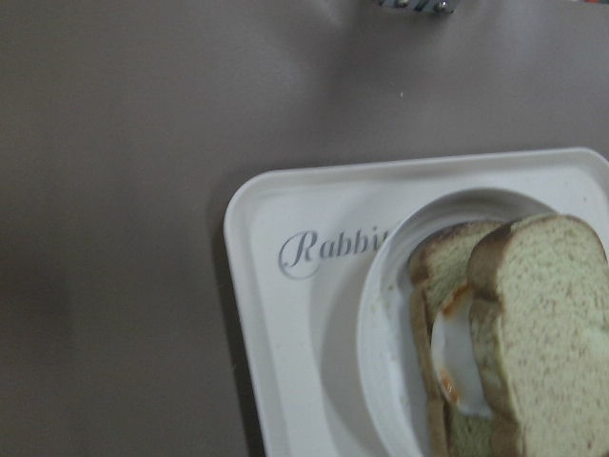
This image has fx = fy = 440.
Compared with point 498,173, is the sandwich seen at 541,323 closer to the camera?

yes

does the camera sit more than 360 mm from the white egg seen at 455,347

no

dist the white egg seen at 455,347 to point 552,242 in mm?

84

